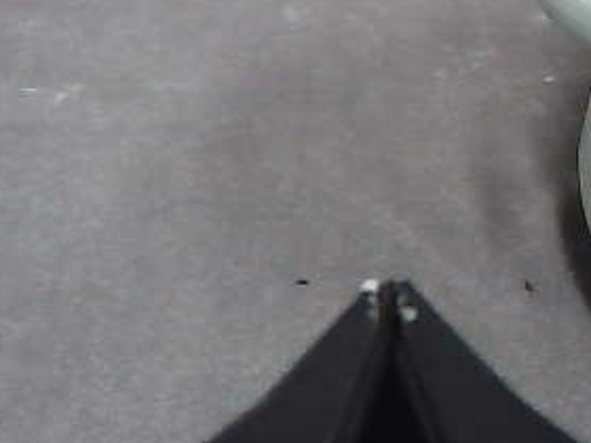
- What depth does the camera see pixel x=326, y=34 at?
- Around 17.3 in.
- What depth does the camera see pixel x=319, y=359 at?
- Around 4.2 in.
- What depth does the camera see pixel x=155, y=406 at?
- Around 10.7 in.
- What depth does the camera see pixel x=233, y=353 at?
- Around 11.2 in.
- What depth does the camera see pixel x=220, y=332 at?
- Around 11.5 in.
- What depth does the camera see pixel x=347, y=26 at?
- Around 17.5 in.
